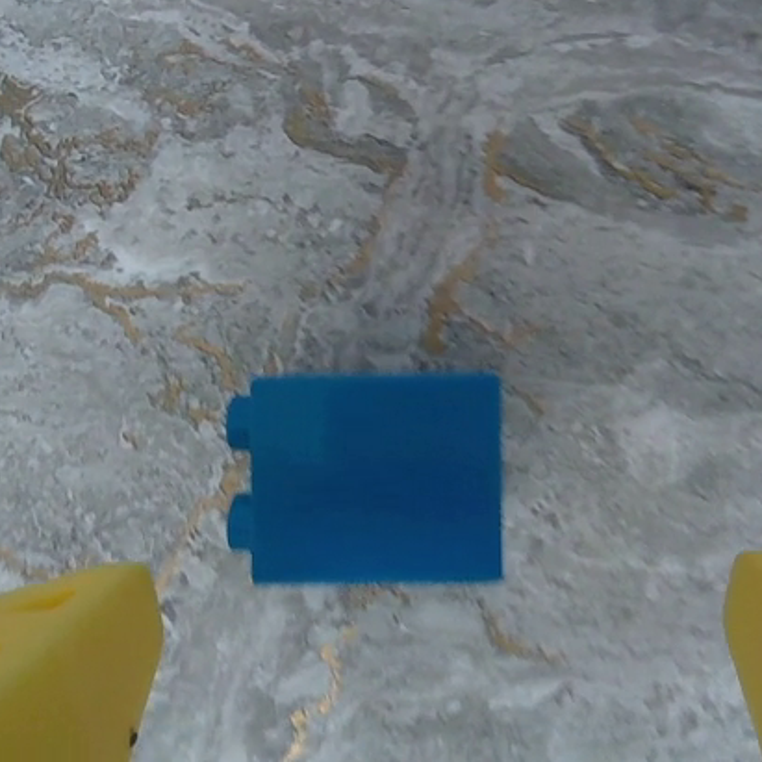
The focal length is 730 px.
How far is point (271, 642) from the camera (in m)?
0.14
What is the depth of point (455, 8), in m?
0.14
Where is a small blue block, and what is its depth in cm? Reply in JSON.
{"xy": [377, 469], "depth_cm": 10.9}
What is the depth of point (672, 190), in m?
0.14
